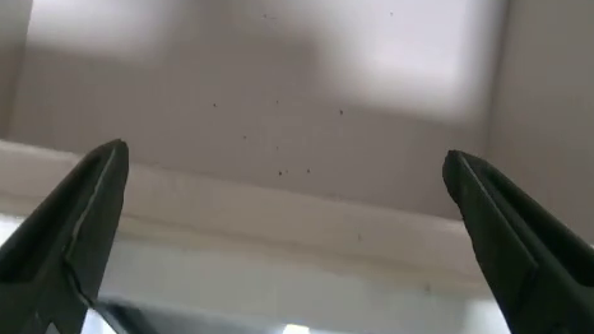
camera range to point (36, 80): 0.267 meters
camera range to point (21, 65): 0.264 meters
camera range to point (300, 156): 0.284 meters
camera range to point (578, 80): 0.223 meters
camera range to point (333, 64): 0.284 meters
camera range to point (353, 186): 0.287 meters
